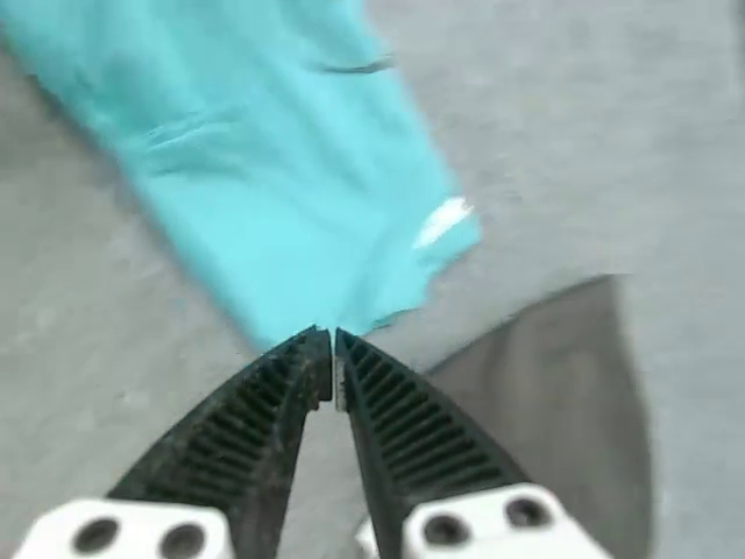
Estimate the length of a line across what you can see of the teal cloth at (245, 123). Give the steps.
True size ≈ 14.3 cm
Opposite edges: (143, 206), (366, 26)
Size in pixels = √((366 − 143)² + (206 − 26)²) = 287 px
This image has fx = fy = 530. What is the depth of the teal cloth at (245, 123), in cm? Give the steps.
Distance from the camera = focal length × true size / size in pixels = 530 × 14.3 / 287 = 26.4 cm
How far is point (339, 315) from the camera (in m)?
0.286
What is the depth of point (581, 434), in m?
0.325
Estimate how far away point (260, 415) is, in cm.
10.0
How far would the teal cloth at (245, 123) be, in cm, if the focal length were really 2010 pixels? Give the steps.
Distance from the camera = focal length × true size / size in pixels = 2010 × 14.3 / 287 = 100.1 cm
